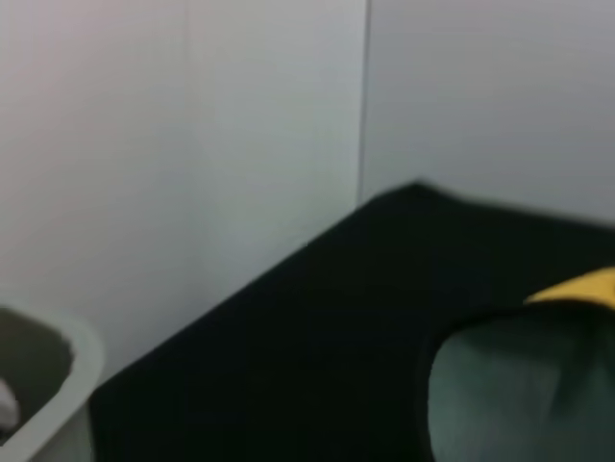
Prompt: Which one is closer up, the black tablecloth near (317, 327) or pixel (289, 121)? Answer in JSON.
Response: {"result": "black tablecloth near (317, 327)"}

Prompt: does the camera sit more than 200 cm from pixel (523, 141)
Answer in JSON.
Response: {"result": false}

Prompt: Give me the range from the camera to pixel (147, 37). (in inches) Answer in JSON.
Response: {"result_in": 21.4}

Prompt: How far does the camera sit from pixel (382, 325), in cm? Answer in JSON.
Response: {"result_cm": 59.5}

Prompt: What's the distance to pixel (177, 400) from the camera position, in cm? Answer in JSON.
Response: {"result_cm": 47.7}

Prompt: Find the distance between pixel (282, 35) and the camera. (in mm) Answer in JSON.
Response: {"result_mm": 738}

